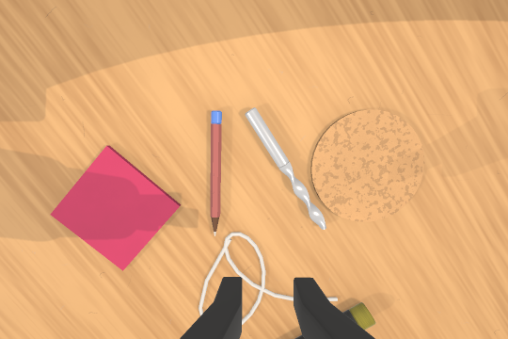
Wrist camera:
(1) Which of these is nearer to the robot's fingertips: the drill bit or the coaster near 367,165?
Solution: The drill bit.
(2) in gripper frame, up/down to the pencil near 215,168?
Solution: 0.055 metres up.
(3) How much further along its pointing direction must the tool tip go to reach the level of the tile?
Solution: 0.082 metres.
